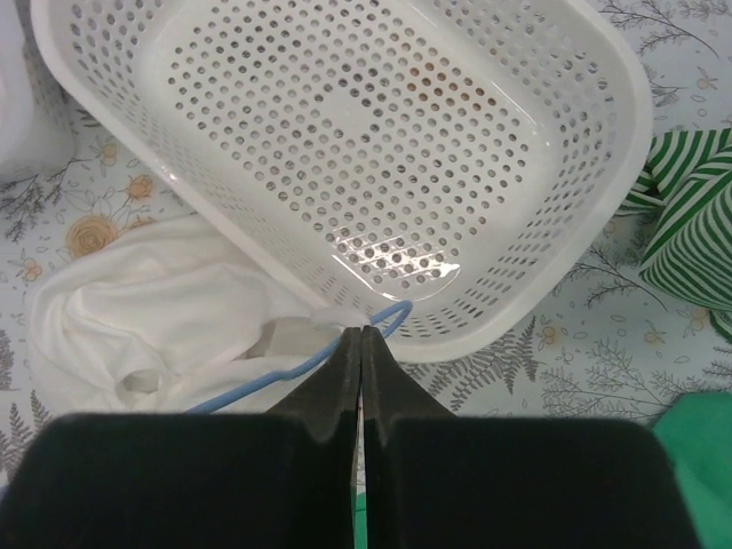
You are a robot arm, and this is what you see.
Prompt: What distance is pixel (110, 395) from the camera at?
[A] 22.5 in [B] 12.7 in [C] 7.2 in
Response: [B]

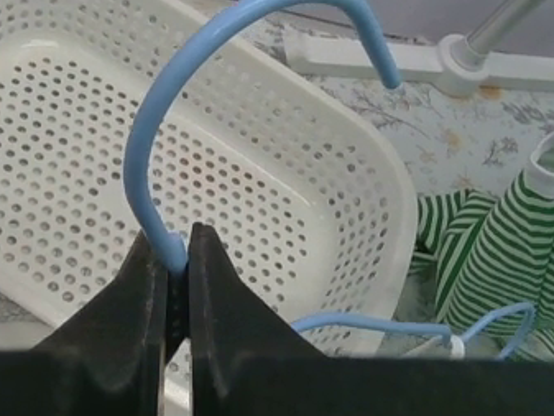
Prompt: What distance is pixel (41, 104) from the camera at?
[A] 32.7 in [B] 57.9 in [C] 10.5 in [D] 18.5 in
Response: [D]

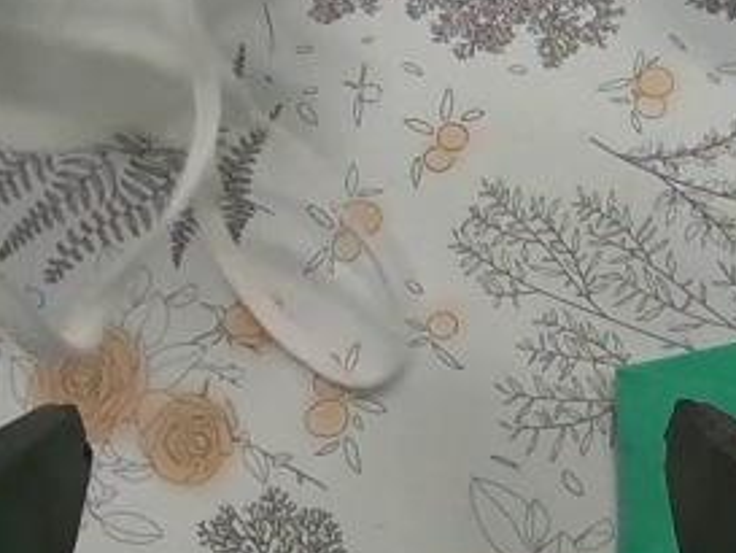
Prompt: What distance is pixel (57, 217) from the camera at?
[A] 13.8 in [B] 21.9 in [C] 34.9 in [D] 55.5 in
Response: [A]

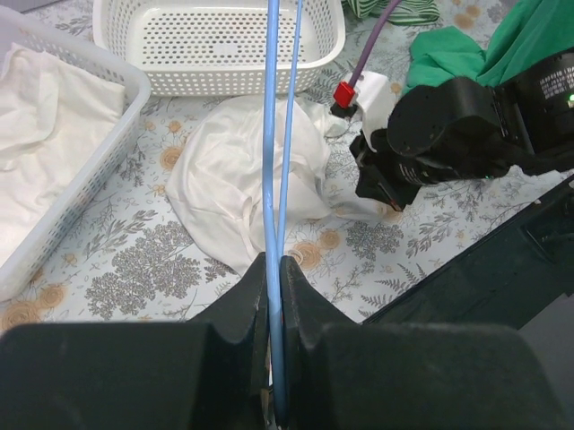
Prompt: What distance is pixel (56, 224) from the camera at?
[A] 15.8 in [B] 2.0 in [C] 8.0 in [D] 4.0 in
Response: [A]

